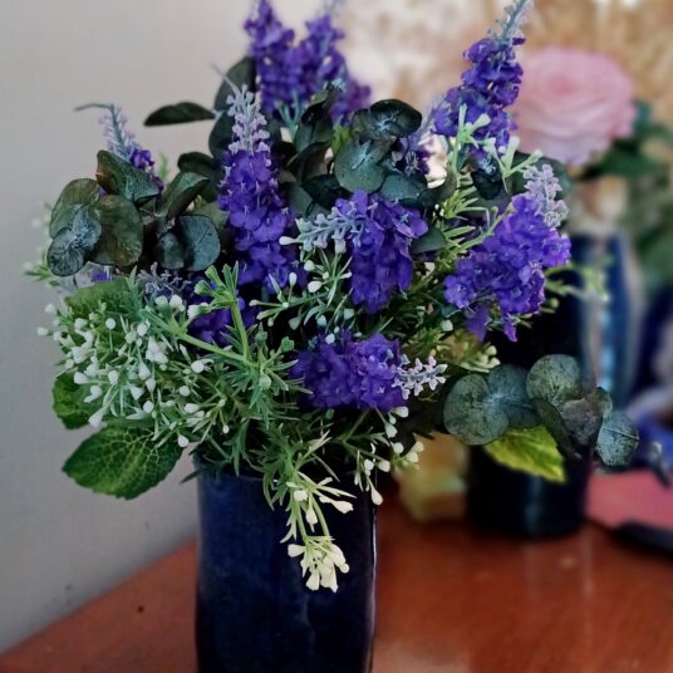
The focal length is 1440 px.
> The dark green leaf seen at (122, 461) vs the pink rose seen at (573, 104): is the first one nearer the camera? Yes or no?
Yes.
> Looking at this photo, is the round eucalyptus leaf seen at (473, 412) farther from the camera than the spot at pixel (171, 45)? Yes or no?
No.
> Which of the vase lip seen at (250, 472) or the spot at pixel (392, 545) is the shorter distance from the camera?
That would be the vase lip seen at (250, 472).
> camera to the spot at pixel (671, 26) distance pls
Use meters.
It's about 1.220 meters away.
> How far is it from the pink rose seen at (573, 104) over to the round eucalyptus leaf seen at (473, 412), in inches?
They're about 15.0 inches apart.
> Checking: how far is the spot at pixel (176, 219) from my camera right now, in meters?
It's about 0.704 meters away.
